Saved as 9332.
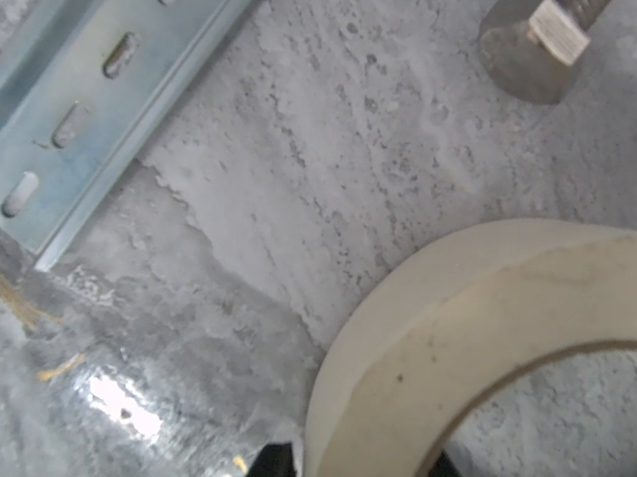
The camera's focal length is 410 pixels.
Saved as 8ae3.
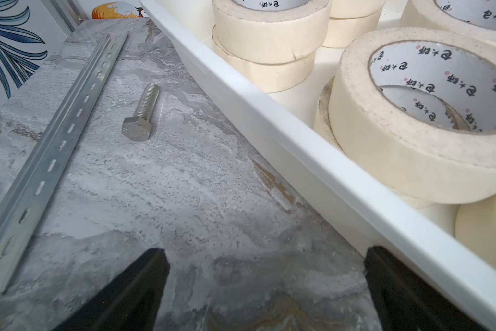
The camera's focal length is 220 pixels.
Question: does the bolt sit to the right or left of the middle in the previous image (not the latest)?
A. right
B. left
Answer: A

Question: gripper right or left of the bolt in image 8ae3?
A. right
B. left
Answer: A

